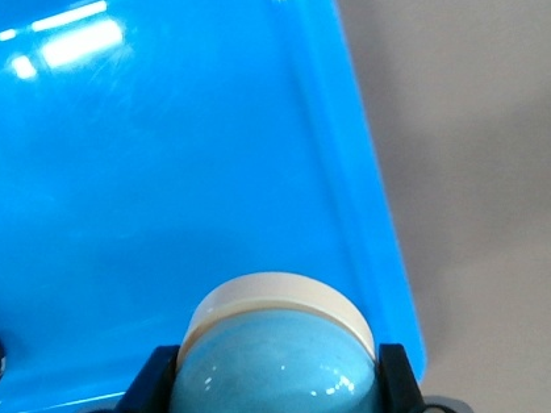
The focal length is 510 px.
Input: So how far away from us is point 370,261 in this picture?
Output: 23.8 centimeters
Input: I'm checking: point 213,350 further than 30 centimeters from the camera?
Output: no
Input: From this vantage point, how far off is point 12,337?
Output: 31.8 centimeters
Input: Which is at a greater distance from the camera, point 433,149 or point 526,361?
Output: point 526,361
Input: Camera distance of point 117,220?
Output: 27.8 centimeters
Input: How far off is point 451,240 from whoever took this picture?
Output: 26.3 centimeters
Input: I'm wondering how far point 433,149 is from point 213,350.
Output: 16.0 centimeters
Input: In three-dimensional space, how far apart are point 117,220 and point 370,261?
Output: 13.5 centimeters
